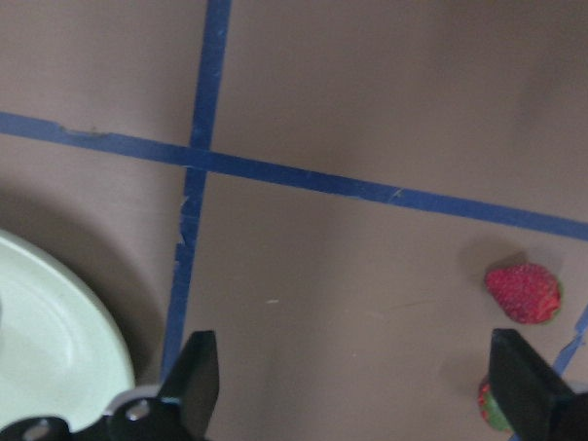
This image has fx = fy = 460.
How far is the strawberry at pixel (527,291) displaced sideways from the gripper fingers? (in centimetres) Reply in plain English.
Compared with the fingertips, the strawberry at pixel (527,291) sits off to the side by 9.3 cm to the right.
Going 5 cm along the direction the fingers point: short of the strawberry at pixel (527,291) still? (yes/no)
Yes.
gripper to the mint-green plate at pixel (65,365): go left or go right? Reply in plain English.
Relative to the gripper, the mint-green plate at pixel (65,365) is on the left.
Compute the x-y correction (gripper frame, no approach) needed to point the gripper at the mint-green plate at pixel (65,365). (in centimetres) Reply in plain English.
Aligning the claw with the mint-green plate at pixel (65,365) in the tool frame takes 15.3 cm to the left and 5.3 cm down.
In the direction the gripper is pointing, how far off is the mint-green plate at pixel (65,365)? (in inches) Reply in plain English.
The along-axis distance from the fingertips to the mint-green plate at pixel (65,365) works out to 3.1 in.
